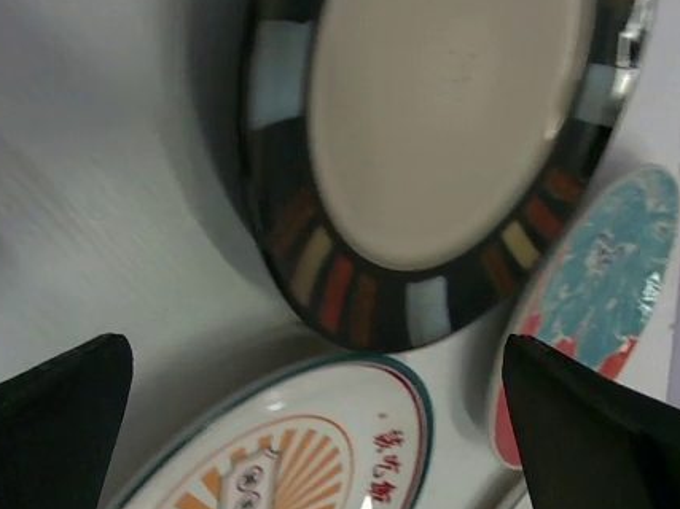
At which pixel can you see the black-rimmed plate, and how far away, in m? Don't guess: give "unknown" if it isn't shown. 456,80, 0.254 m
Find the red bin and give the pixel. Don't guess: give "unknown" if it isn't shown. unknown
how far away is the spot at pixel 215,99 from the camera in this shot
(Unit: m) roughly 0.185 m
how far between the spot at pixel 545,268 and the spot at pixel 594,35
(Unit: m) roughly 0.117 m
